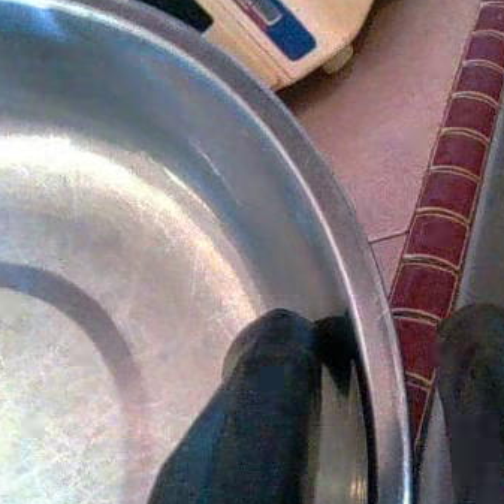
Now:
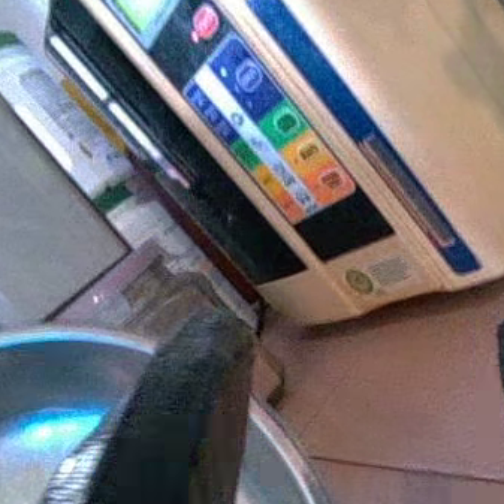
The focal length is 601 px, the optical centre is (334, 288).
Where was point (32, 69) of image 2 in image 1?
out of view
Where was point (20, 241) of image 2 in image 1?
out of view
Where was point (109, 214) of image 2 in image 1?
out of view
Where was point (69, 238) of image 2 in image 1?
out of view
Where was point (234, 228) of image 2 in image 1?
hidden
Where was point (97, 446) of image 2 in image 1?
on the gripper
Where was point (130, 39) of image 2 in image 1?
out of view
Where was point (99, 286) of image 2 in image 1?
out of view
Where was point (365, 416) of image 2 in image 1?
hidden
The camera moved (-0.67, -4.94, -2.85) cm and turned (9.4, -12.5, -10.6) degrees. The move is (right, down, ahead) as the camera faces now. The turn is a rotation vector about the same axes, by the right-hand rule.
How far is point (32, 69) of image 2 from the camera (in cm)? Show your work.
Match in image 1: out of view, so can't triangulate
Depth by eye ≈ 43.1 cm
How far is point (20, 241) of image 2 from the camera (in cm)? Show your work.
Match in image 1: out of view, so can't triangulate
Depth by eye ≈ 36.0 cm
